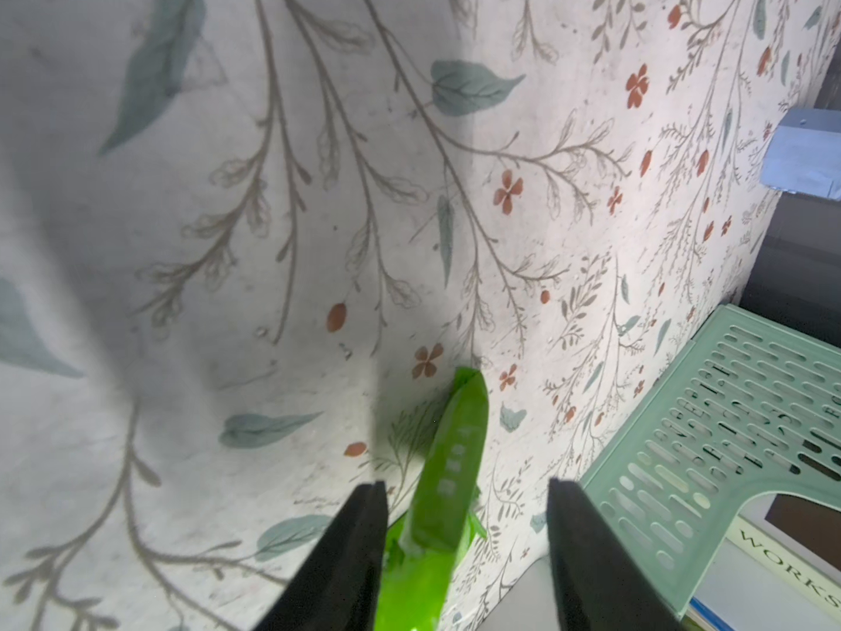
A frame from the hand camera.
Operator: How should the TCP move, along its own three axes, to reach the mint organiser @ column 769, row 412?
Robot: right 24.5 centimeters, down 14.2 centimeters, forward 17.2 centimeters
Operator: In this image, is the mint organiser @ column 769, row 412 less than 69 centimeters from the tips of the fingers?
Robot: yep
